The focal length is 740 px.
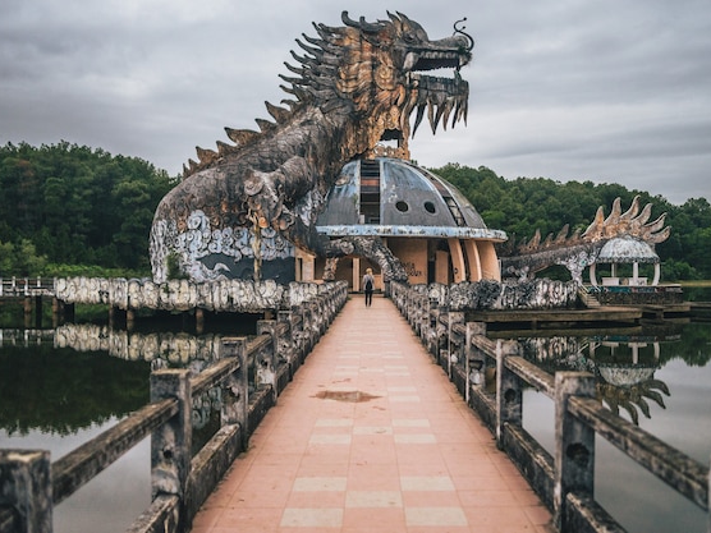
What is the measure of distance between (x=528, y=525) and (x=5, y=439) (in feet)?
39.6

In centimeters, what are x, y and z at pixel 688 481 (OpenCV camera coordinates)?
(148, 95, 325)

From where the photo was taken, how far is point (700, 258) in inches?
3103

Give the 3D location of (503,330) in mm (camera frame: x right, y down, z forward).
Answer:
(6119, 2647, 30492)

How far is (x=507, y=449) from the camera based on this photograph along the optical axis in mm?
6929

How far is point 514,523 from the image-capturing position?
17.0 ft

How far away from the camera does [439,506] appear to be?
5537mm

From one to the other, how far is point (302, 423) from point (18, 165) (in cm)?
6035

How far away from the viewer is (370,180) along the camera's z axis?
38.8 meters

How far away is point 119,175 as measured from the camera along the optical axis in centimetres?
6562

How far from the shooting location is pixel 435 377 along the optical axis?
37.2ft

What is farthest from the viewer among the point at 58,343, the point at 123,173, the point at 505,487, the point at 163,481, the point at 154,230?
the point at 123,173

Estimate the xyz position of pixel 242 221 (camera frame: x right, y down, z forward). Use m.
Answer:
(-4.85, -1.92, 31.76)

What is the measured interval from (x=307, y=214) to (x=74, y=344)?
38.4 ft

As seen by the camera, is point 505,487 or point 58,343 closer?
point 505,487

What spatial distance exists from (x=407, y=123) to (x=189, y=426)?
33976 mm

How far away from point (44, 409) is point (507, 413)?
1334 cm

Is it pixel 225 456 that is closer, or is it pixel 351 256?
pixel 225 456

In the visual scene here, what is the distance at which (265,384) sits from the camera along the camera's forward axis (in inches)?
360

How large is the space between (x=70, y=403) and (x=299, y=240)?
1351 centimetres

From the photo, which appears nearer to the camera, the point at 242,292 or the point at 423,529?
the point at 423,529

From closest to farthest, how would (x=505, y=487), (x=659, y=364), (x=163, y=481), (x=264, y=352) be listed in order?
(x=163, y=481), (x=505, y=487), (x=264, y=352), (x=659, y=364)

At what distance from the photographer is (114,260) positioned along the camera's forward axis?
191ft
